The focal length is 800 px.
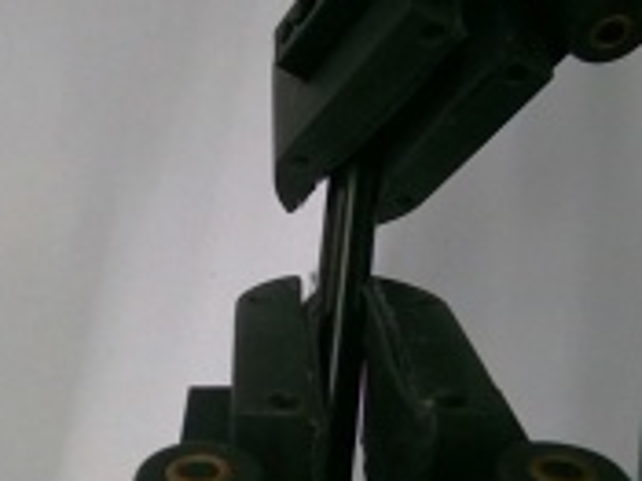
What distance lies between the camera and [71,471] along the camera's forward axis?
0.181m

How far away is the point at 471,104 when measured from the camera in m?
0.113

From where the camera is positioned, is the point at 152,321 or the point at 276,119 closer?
the point at 276,119

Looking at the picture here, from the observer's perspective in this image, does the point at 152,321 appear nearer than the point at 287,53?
No

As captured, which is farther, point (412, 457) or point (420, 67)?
point (420, 67)

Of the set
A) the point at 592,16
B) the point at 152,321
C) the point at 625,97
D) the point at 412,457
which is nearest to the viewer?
the point at 412,457

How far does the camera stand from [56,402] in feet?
0.609

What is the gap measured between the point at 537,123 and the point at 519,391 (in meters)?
0.072

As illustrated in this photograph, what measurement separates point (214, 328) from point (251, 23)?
85 mm

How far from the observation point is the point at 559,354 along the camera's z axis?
204mm

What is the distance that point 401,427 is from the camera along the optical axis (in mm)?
81

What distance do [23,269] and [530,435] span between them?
0.433 ft

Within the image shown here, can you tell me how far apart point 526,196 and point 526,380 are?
48 millimetres

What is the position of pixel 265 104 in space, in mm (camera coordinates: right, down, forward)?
(-15, -36, 214)

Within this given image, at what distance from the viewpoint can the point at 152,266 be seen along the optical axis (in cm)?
19.8

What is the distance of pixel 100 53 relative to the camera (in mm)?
214

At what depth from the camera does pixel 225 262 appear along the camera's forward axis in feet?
0.658

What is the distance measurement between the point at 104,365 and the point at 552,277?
0.115m

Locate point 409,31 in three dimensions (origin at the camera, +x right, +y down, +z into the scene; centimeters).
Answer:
(1.1, -2.6, 10.4)

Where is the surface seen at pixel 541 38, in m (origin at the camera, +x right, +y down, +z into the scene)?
(0.030, -0.027, 0.114)

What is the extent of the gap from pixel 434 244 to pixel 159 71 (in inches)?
3.38

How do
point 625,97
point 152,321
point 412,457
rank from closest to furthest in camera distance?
1. point 412,457
2. point 152,321
3. point 625,97

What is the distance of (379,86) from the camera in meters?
0.108
